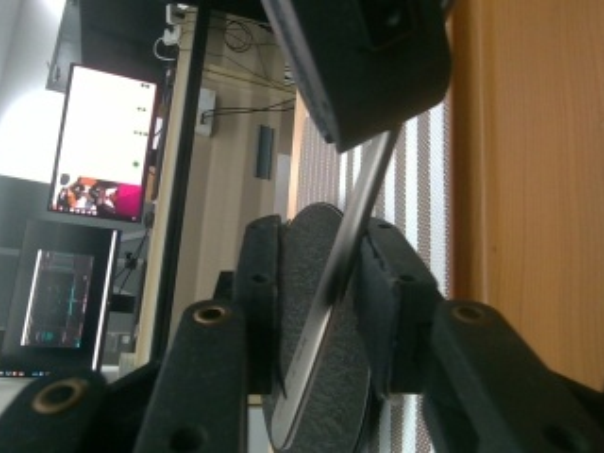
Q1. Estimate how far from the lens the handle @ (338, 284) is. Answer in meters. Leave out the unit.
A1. 0.084

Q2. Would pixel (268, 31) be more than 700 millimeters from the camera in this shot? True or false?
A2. True.

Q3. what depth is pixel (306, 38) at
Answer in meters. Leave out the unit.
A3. 0.065

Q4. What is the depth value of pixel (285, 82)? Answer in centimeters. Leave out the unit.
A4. 160.5

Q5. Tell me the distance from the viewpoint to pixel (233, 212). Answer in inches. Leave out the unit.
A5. 57.2

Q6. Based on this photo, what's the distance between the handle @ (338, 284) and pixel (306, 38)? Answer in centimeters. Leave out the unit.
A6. 4.6

